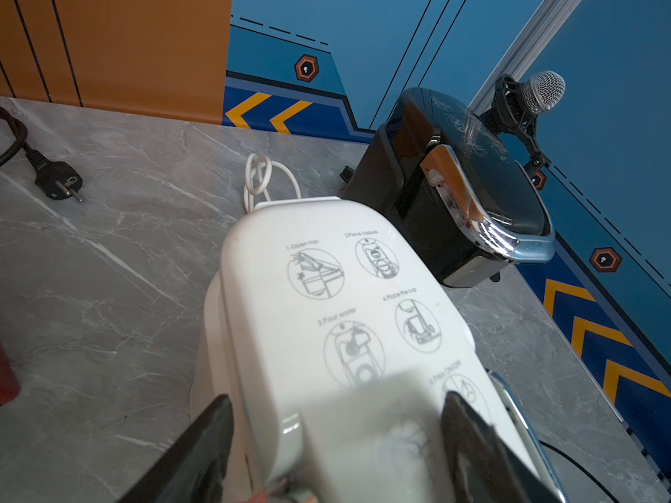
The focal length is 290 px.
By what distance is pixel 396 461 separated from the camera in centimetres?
8.7

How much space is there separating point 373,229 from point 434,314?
0.046 metres

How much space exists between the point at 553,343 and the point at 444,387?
21.38 inches

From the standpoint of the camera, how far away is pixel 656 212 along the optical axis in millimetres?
478

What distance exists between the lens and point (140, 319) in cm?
30.1

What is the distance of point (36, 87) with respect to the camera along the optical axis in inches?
16.04

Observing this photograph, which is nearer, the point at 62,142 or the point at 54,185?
the point at 54,185

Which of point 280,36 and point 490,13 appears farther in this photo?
point 490,13

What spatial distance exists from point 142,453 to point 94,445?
36 millimetres

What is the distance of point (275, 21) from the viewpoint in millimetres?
447

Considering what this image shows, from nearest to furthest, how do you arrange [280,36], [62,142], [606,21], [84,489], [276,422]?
[276,422], [84,489], [62,142], [280,36], [606,21]

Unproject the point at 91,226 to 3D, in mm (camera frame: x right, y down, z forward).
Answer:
(-275, -27, 332)

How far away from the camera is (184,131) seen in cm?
46.5

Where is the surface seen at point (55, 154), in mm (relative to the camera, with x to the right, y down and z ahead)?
(-347, -113, 362)

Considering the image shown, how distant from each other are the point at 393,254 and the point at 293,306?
5.6cm

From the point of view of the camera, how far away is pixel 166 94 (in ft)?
1.550

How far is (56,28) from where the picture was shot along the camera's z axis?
367mm
